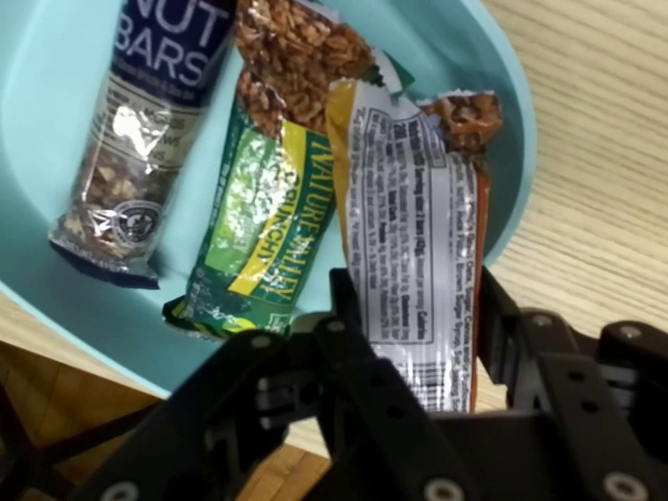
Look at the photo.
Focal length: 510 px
From the viewpoint of this photo, the spot at pixel column 188, row 104 is 165 mm away.
From the viewpoint of this photo, the spot at pixel column 330, row 108 is 150 mm away.
From the viewpoint of this photo, the spot at pixel column 139, row 419 is 1232 mm away.
From the viewpoint of this photo, the spot at pixel column 48, row 444 is 1361 mm away.
